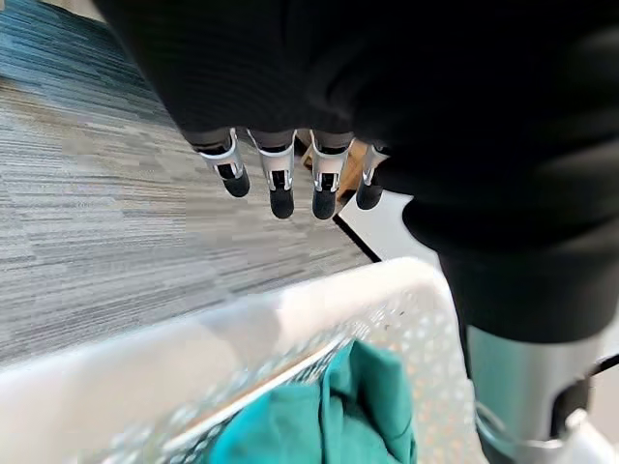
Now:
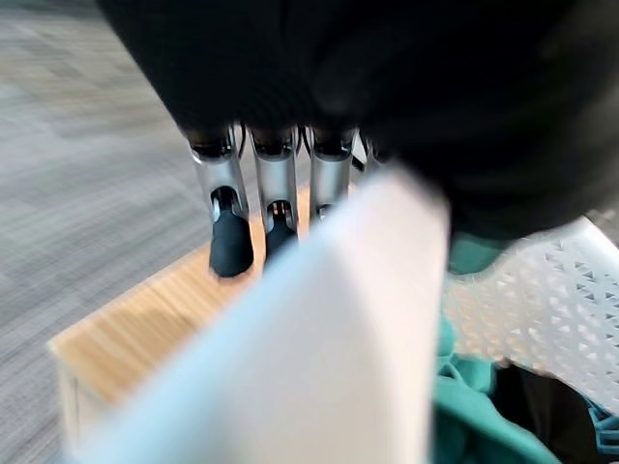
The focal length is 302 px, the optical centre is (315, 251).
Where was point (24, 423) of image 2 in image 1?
out of view
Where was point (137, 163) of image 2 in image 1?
[166, 235]
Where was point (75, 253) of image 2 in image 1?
[57, 311]
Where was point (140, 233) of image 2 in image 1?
[136, 303]
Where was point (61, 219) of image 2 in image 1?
[62, 273]
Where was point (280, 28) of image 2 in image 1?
on the gripper
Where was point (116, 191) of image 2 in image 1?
[132, 256]
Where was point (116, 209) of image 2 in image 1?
[123, 273]
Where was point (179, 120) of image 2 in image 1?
on the gripper
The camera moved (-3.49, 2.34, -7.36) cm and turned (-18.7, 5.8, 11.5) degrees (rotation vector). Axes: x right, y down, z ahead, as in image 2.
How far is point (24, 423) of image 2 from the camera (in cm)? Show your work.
Match in image 1: out of view, so can't triangulate
Depth by eye ≈ 40.3 cm
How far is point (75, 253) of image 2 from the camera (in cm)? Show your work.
Match in image 1: (57, 311)
Lens distortion: small
With the camera's turn undone = (57, 311) rotated by (18.7, -5.8, -11.5) degrees = (20, 269)
Disparity in x = 20 - 75 = -55 px
Pixels from centre = 20 - 315 = -295 px
Depth = (focal length · move right - pixels from centre · move ahead) / disparity = (302 · (-3.49) - (-295) · (-7.36)) / (-55) = (-1053.98 - 2171.2) / (-55) = -3225.18 / (-55) = 58.6 cm
